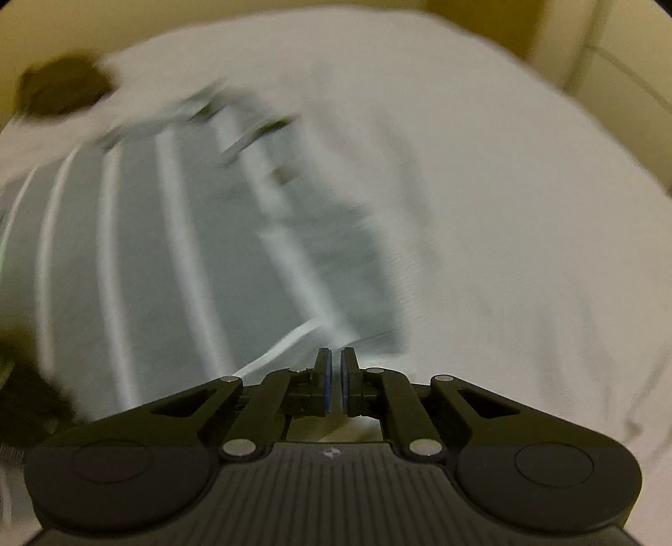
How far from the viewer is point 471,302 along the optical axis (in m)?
0.207

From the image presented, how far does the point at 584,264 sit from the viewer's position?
227mm

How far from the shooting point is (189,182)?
0.855 feet

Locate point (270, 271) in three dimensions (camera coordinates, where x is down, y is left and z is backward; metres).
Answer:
(-0.011, 0.043, -0.221)

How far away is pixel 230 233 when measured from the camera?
9.29 inches

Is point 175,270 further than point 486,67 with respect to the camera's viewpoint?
No

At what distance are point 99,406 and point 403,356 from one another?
0.208 m

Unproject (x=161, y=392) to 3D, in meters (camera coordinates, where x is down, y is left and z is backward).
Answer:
(0.067, 0.108, -0.172)

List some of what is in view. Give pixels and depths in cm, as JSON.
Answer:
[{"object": "shirt", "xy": [189, 252], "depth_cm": 22.5}, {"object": "white sheet", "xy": [504, 210], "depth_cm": 25.4}]

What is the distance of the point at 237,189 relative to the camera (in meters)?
0.259

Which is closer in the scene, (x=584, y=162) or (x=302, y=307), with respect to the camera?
(x=302, y=307)

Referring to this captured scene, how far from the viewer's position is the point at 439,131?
30.7 centimetres

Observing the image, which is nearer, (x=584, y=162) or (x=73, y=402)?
(x=73, y=402)

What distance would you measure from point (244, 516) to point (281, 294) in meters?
0.177

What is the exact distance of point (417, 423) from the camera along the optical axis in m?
0.066

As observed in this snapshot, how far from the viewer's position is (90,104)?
34.2 centimetres

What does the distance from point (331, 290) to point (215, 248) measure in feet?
0.312

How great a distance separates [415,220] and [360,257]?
6.0 cm
